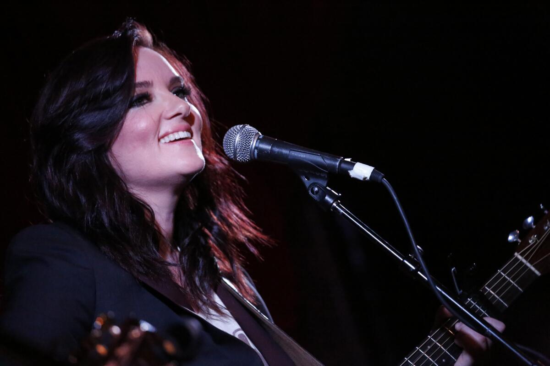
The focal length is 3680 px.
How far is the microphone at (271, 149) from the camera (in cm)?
490.4
